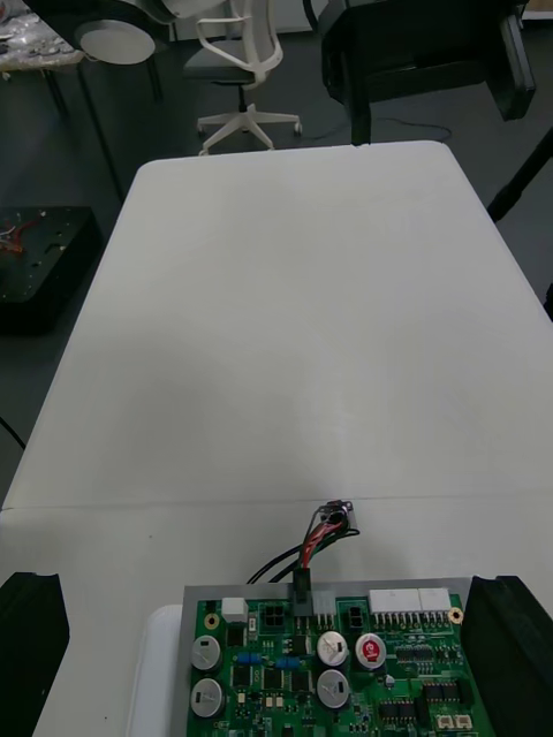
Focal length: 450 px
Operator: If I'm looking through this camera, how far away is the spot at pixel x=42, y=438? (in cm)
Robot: 58.3
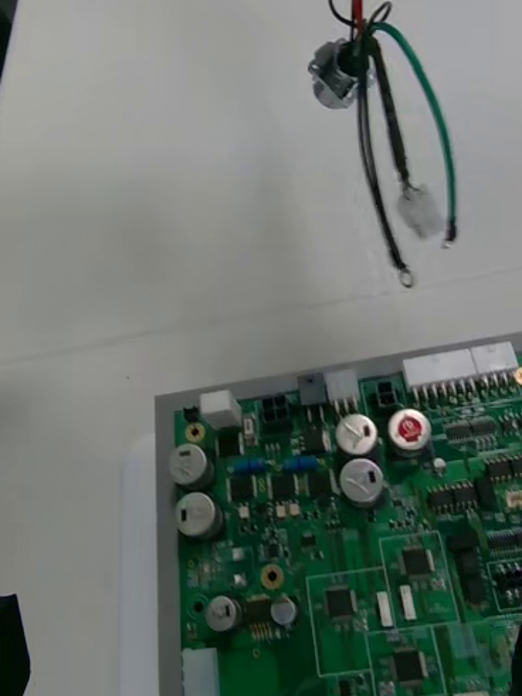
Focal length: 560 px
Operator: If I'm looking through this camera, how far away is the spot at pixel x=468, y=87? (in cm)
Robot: 54.4
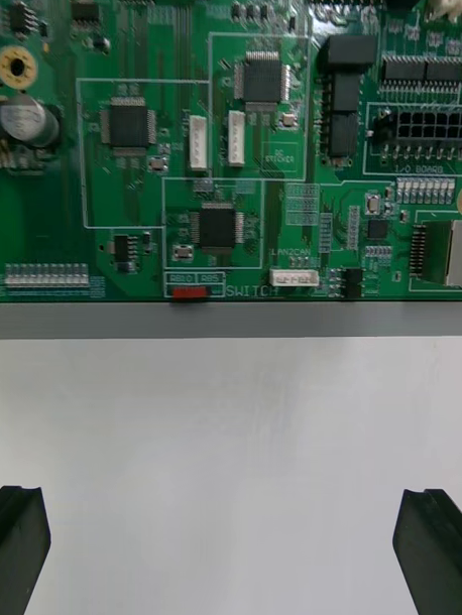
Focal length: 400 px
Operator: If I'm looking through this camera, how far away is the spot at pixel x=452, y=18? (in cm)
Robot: 9.8
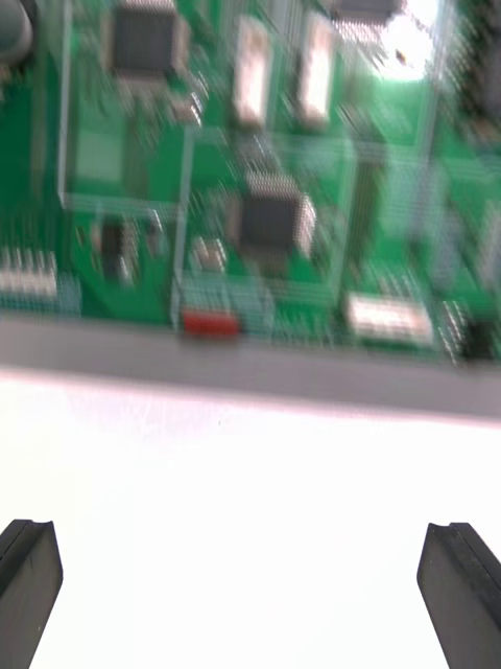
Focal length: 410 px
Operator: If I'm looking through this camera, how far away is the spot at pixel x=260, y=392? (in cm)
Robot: 7.2
